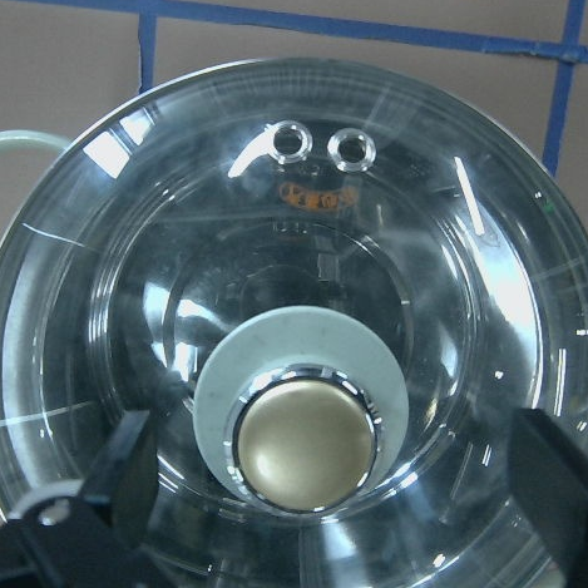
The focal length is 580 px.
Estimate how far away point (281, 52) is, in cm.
31.8
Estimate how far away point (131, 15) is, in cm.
31.4
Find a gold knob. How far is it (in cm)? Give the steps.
Position in the image: (304, 441)
Edge pixels: (252, 488), (358, 400)
Size in pixels = √((358 − 252)² + (488 − 400)²) = 138 px
Physical size ≈ 3.6 cm
Distance = focal length × physical size ÷ size in pixels = 580 × 3.6 ÷ 138 = 15.1 cm
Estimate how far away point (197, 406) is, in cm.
16.3
